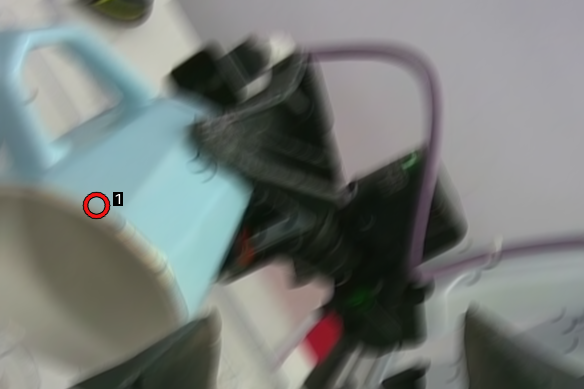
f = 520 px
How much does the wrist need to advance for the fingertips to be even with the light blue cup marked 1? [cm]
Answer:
2.8cm.
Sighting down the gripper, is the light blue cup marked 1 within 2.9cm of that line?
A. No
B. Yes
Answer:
A. No
